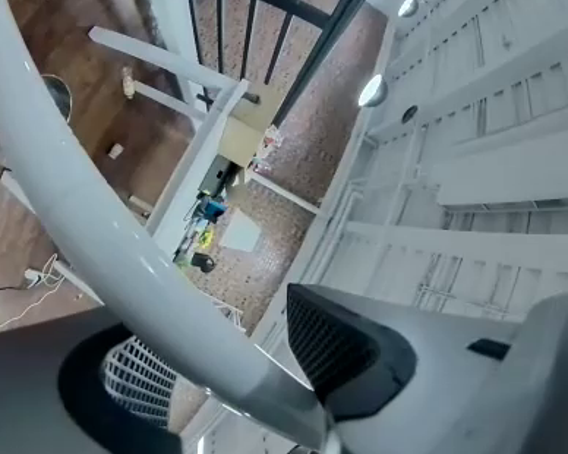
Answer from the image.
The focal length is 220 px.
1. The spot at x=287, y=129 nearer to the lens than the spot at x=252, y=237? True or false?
false
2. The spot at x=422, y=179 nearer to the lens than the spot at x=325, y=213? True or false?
true
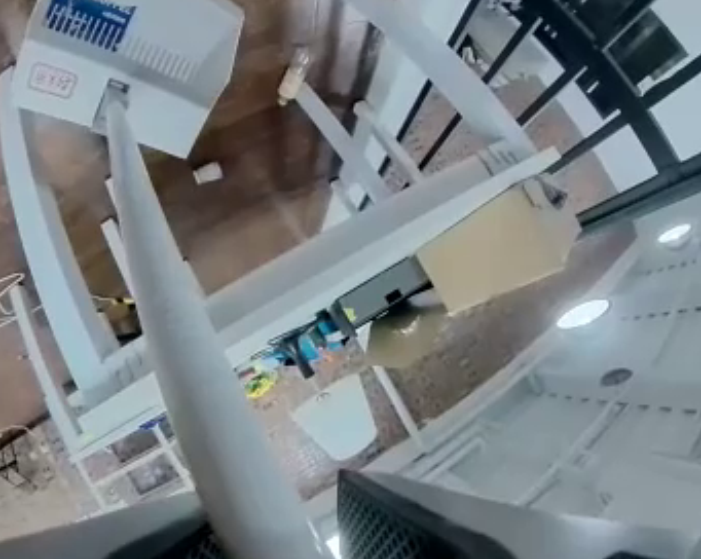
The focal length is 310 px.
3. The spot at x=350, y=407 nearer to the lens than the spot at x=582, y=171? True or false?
true
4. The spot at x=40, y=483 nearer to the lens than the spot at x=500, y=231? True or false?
false
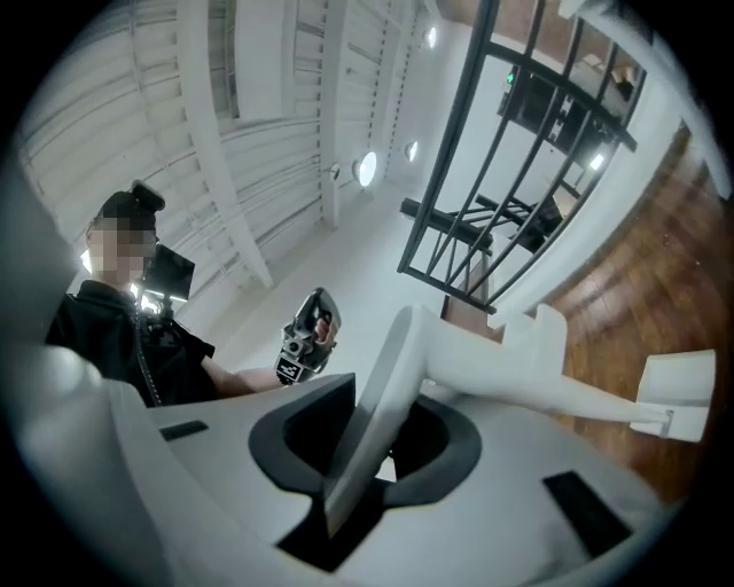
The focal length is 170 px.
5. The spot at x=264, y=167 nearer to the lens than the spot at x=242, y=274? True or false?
true
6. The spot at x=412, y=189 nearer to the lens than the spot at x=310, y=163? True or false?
false
